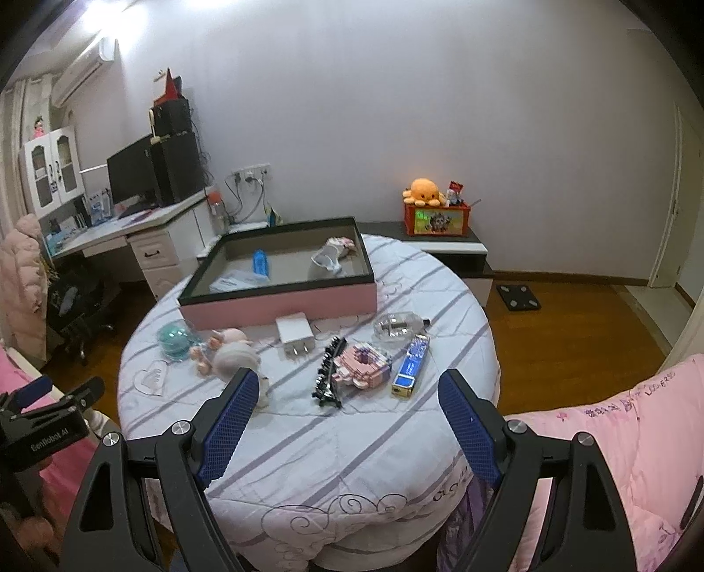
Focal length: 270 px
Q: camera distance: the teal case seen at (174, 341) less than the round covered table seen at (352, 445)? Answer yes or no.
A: No.
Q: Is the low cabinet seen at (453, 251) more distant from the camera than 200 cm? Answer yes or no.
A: No.
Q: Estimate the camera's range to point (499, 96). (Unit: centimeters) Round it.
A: Around 98 cm.
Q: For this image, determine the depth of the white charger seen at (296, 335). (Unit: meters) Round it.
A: Around 0.32 m.
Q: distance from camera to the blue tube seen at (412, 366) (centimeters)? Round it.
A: Around 27 cm.
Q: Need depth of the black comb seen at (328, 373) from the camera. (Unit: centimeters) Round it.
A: Around 28 cm.
